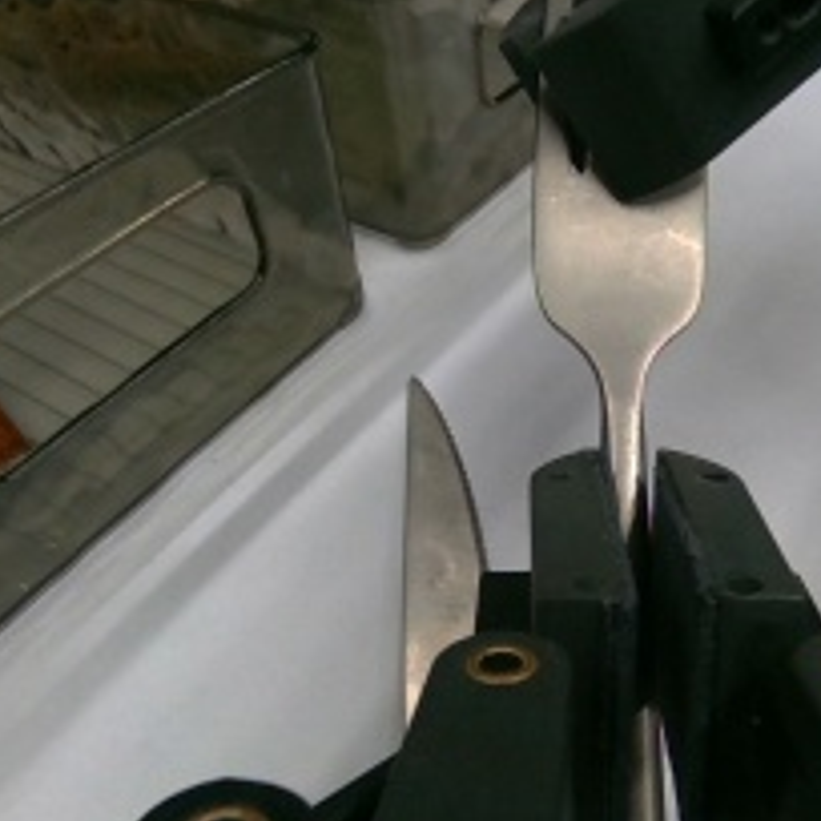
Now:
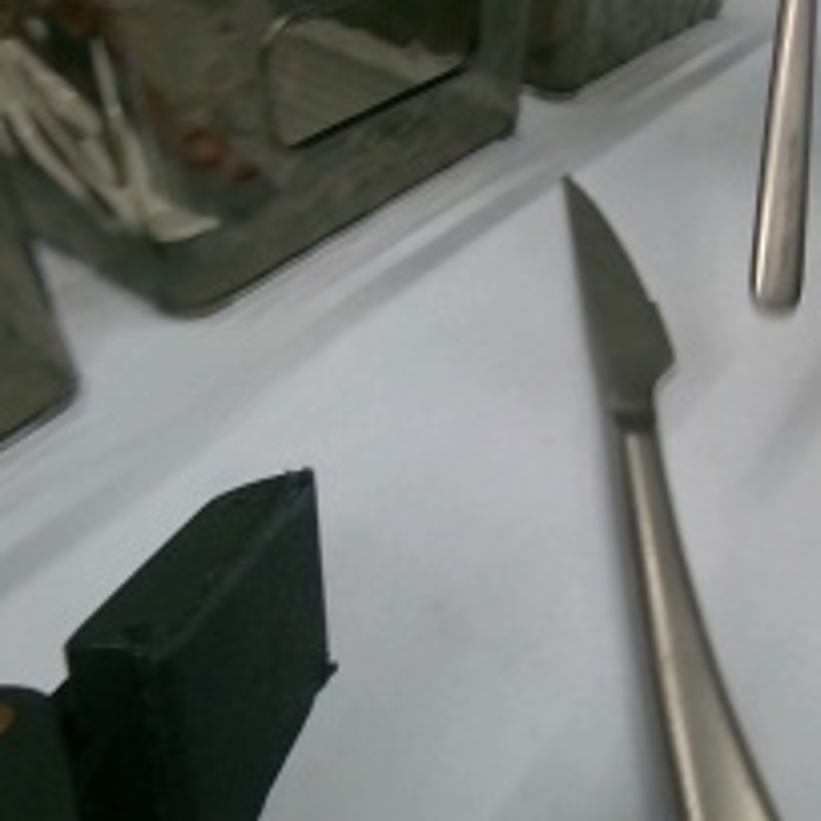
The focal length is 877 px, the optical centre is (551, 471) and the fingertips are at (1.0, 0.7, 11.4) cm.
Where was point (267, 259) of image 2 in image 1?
[17, 588]
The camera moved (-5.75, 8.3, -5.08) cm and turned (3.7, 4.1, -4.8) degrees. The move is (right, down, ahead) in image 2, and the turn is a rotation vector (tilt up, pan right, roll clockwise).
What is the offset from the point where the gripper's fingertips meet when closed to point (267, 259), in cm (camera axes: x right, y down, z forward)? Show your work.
Same point in image 1: (17, 588)
Lens distortion: small
Without the rotation = (17, 588) rotated by (-3.7, -4.1, 4.8) degrees = (-90, 603)
Parallax in x = -90 − 267 = -357 px
Pixels from centre = -90 − 551 = -641 px
Depth = (focal length × move right − pixels from centre × move ahead) / parallax = (877 × (-5.75) − (-641) × (-5.08)) / (-357) = (-5042.75 − 3256.28) / (-357) = -8299.03 / (-357) = 23.2 cm
Right of the camera = (x − centre x) × depth / focal length = (267 − 551) × 23.2 / 877 = -7.5 cm
Down from the camera = (y − centre y) × depth / focal length = (259 − 471) × 23.2 / 877 = -5.6 cm
From the fingertips = (right, down, depth) − fingertips = (-7.5, -5.6, 23.2) − (1.0, 0.7, 11.4) = (-8.5, -6.3, 11.8) cm
If I closed now, would that point be between the fingertips? no
